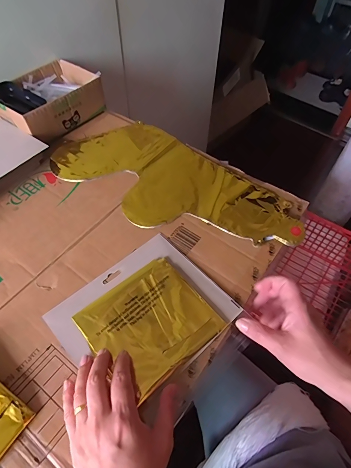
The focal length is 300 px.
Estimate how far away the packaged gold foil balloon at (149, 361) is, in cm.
38.0
